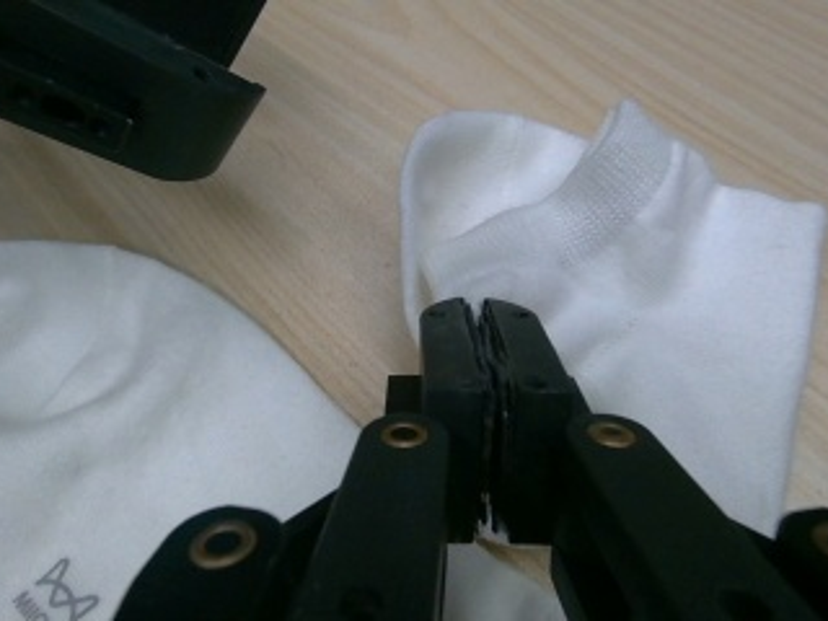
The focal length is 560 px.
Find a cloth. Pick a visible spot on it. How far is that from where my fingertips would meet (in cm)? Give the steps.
Where the fingertips would meet: at (468, 343), depth ≈ 11.2 cm
Cloth: at (658, 262), depth ≈ 10.3 cm
Forward = object depth - fingertip depth = 10.3 - 11.2 = -0.9 cm
Right of the fingertips ≈ 3.4 cm
Down from the fingertips ≈ -1.5 cm
Total distance = √(forward² + right² + down²) = √((-0.9)² + 3.4² + (-1.5)²) = 3.8 cm
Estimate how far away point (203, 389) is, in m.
0.12
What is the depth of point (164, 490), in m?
0.11
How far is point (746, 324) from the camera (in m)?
0.10
